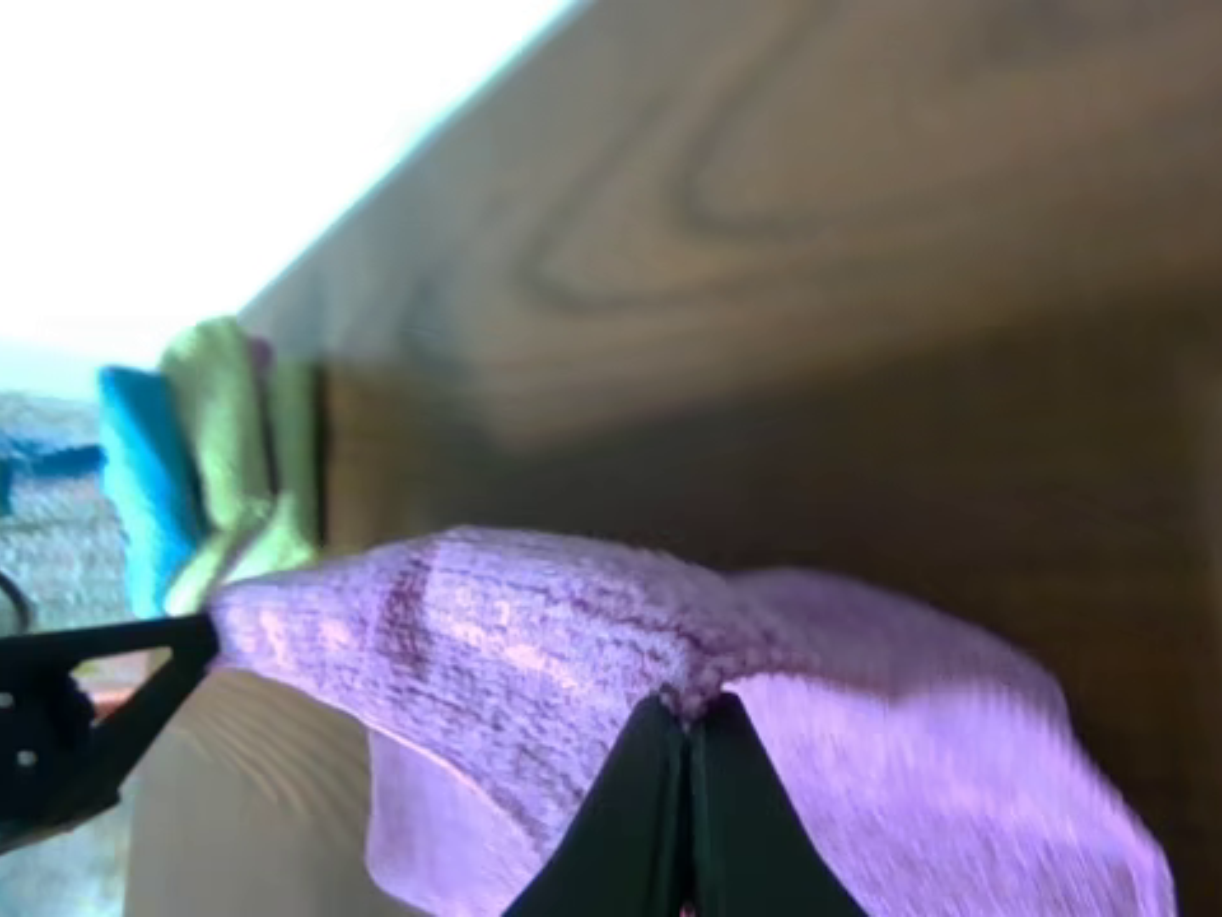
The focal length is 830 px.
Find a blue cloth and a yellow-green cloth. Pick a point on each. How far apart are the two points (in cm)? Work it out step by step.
Blue cloth: at (151, 485), depth: about 45.0 cm
Yellow-green cloth: at (240, 411), depth: about 46.6 cm
Gap across the image: about 5.8 cm
Depth gap = 46.6 - 45.0 = 1.6 cm
Straight-line distance = sqrt(gap across the image^2 + depth gap^2) = sqrt(5.8^2 + 1.6^2) = 6.0 cm
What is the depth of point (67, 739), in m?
0.278
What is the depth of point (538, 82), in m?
0.339
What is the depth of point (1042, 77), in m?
0.172
